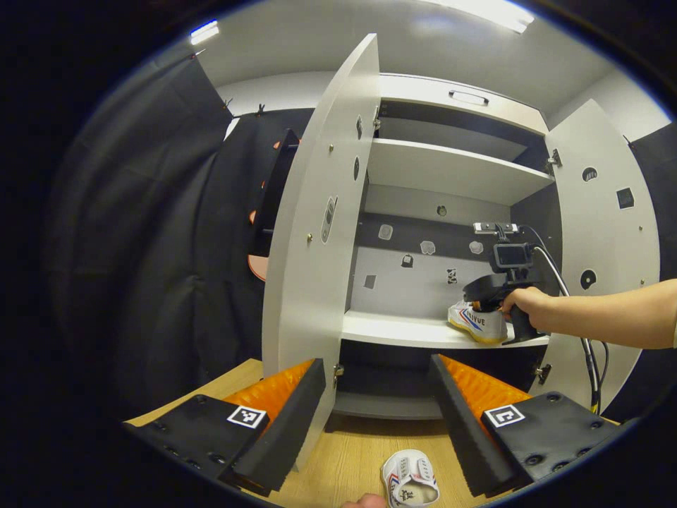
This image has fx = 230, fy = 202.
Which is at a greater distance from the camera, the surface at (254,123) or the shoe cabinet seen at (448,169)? the surface at (254,123)
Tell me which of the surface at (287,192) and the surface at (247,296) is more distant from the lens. the surface at (247,296)
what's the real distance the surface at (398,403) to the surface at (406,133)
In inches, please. around 33.1 inches
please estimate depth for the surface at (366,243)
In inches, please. around 27.0 inches
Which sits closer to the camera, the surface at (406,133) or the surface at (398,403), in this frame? the surface at (398,403)
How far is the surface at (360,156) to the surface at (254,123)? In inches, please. around 38.7 inches
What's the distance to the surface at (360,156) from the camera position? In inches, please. around 12.7 inches
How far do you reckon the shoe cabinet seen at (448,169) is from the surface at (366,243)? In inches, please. around 13.6 inches
